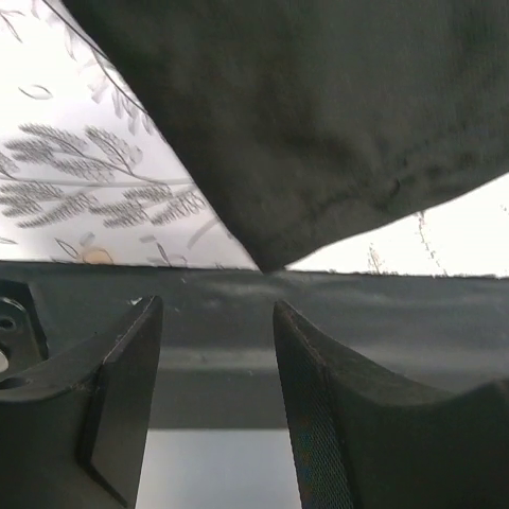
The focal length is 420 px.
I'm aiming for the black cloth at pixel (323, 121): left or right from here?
right

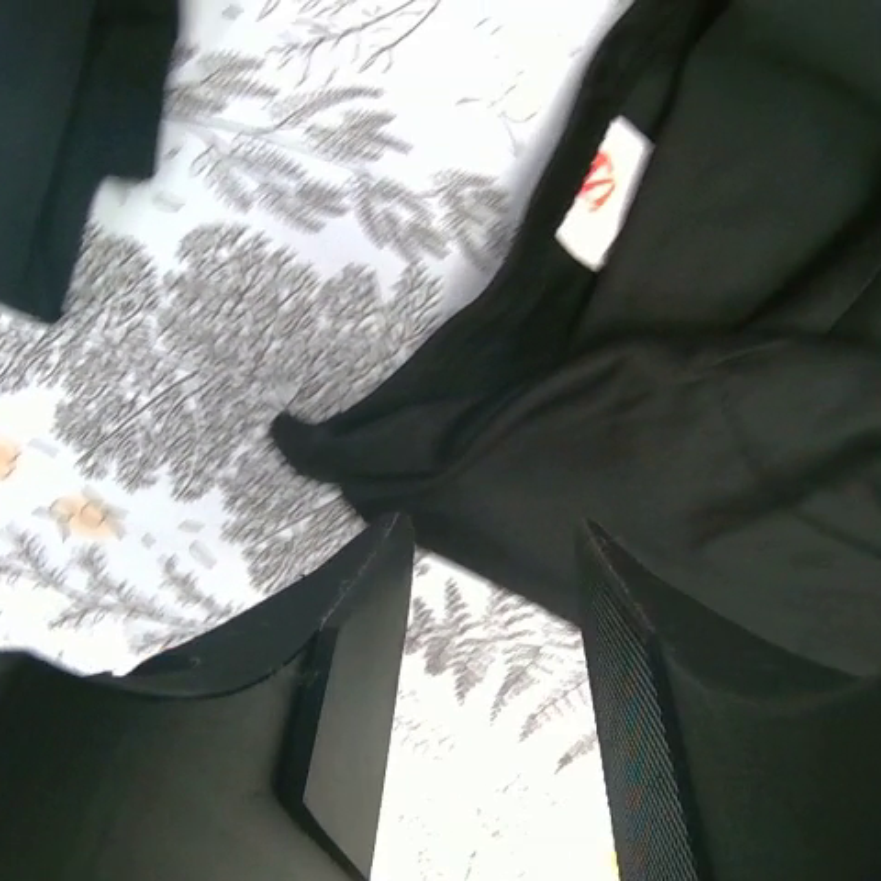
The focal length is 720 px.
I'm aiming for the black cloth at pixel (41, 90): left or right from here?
left

